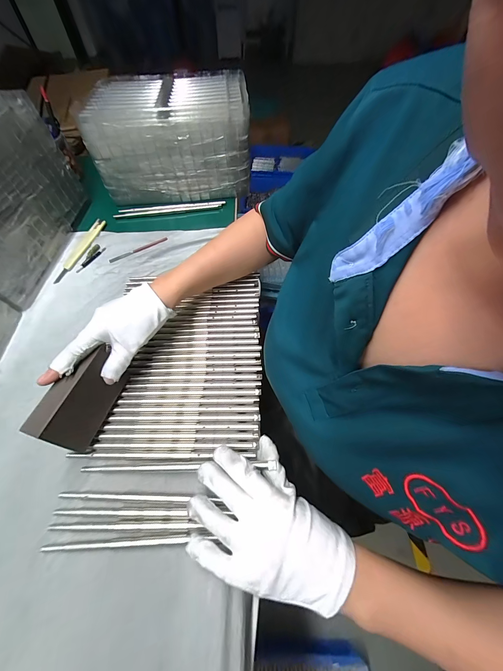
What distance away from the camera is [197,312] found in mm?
395

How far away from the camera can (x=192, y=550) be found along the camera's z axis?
255 millimetres

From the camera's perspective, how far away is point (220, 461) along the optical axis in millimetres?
285

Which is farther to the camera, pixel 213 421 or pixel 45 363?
pixel 45 363

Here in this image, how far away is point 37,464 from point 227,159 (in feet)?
1.72

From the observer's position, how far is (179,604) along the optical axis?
0.26 m

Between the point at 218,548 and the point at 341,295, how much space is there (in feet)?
0.81

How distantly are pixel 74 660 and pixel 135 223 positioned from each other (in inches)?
22.56

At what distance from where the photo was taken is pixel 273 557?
0.24 metres

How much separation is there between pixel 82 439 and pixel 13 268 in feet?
0.92

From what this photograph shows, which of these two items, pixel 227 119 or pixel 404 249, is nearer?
pixel 404 249

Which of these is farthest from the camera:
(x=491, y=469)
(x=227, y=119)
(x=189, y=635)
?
(x=227, y=119)

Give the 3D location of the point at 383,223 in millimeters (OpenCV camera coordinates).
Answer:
(87, -75, 175)

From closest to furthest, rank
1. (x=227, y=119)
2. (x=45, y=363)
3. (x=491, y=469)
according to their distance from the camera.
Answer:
(x=491, y=469)
(x=45, y=363)
(x=227, y=119)

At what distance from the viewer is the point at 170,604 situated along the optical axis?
0.26m

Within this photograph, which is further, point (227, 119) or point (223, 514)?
point (227, 119)

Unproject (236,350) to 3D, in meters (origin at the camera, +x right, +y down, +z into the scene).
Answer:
(-0.022, 0.018, 0.369)

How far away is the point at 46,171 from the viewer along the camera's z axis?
402mm

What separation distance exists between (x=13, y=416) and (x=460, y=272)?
469 mm

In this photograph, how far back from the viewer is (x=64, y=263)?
1.442ft

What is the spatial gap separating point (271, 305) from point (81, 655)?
2.535 ft

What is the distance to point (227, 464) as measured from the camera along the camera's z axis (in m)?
0.28

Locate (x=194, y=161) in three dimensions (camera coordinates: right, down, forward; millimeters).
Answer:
(-104, -316, 456)
